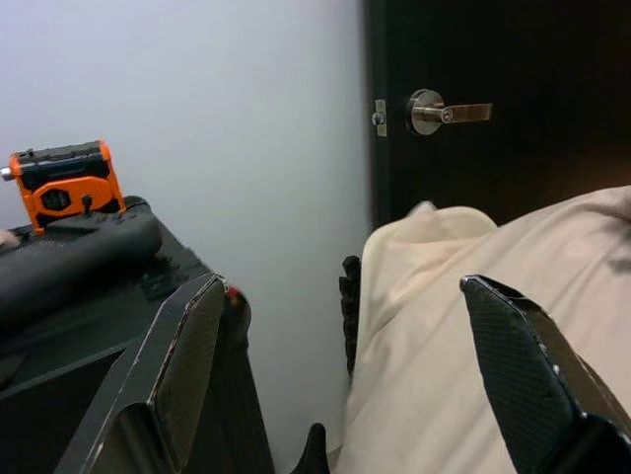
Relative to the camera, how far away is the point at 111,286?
276 mm

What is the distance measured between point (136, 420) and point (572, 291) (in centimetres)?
29.2

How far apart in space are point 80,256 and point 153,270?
0.158ft

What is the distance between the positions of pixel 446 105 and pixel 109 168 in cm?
47.7

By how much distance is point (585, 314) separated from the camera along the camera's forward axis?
0.847ft

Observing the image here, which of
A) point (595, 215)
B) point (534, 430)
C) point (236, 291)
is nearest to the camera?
point (534, 430)

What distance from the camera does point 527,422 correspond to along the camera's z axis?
0.254 ft

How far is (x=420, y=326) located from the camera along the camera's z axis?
1.070 ft

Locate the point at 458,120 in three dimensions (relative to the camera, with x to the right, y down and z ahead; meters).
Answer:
(0.218, -0.179, 0.621)

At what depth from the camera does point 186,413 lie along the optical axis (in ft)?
0.255

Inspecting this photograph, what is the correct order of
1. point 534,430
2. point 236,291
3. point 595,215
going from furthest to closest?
point 595,215
point 236,291
point 534,430

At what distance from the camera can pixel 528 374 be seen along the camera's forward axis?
0.077 m

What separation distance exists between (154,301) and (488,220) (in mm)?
365

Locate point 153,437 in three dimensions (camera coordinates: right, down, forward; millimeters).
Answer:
(-28, 34, 68)

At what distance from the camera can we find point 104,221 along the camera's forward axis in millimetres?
306

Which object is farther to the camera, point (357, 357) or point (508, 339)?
point (357, 357)

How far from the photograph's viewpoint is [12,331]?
0.784 feet

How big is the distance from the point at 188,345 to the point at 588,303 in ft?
0.901

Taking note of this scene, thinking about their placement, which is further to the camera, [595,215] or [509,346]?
[595,215]

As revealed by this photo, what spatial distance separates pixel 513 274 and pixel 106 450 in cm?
31.0

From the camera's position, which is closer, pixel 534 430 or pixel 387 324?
pixel 534 430

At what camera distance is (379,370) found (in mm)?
331

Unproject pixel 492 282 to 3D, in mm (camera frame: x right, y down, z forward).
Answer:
(43, 12, 100)
